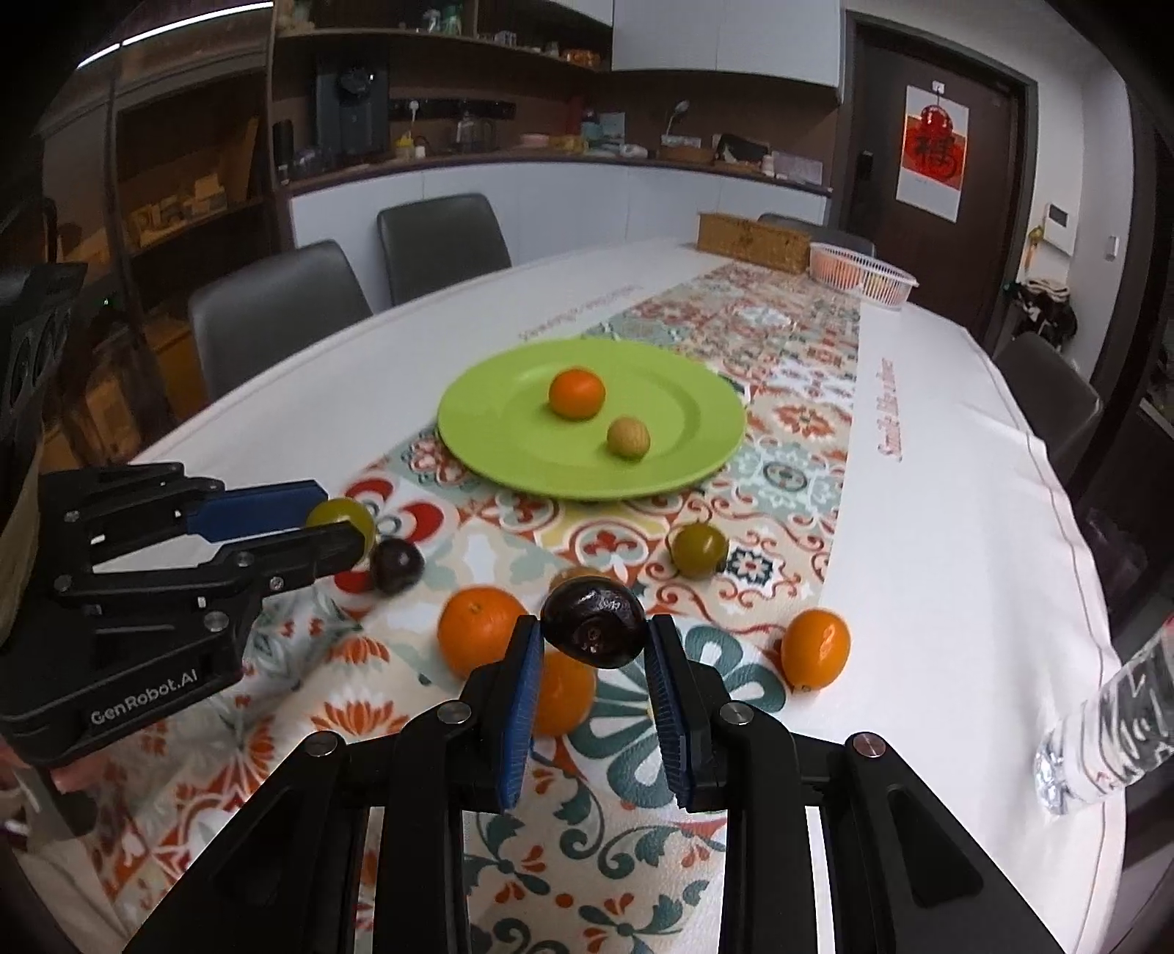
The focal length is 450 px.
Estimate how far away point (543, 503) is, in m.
0.264
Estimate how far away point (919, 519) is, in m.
0.263
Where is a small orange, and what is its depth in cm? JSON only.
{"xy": [577, 392], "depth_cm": 30.6}
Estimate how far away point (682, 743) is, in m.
0.073
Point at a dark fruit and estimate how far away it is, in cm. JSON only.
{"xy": [593, 617], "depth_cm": 11.4}
